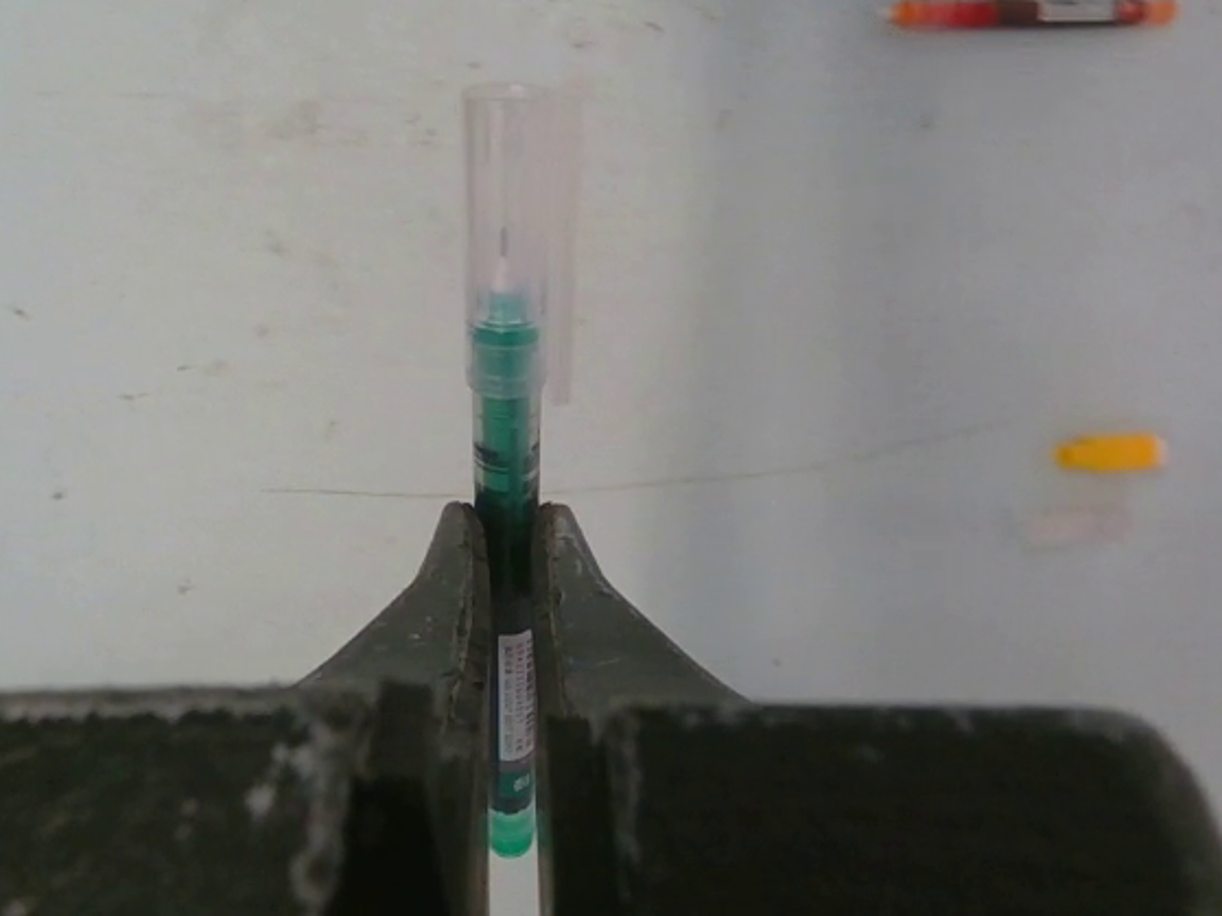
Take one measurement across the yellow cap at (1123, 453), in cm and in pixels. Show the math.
True span ≈ 3.9 cm
Endpoints: (1056, 458), (1163, 451)
Span in pixels = √((1163 - 1056)² + (458 - 451)²) = 107 px
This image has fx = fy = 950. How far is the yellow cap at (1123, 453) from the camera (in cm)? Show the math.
Depth = focal length × true span / span in pixels = 950 × 3.9 / 107 = 34.6 cm
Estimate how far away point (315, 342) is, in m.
0.288
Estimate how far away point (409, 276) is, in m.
0.293
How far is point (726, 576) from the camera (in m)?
0.315
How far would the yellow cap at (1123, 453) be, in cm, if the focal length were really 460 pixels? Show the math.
Depth = focal length × true span / span in pixels = 460 × 3.9 / 107 = 16.8 cm
